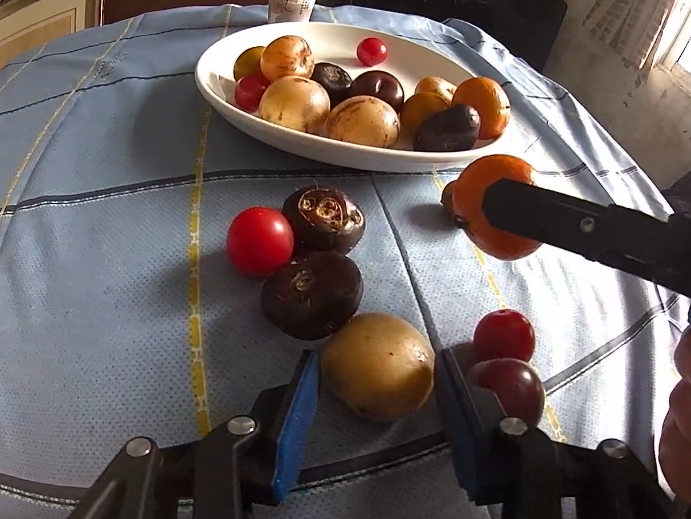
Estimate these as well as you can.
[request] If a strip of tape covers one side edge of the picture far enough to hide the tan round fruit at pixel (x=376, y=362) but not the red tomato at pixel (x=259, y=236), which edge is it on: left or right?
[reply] right
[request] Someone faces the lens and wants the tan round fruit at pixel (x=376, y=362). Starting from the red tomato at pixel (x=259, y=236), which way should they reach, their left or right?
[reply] left
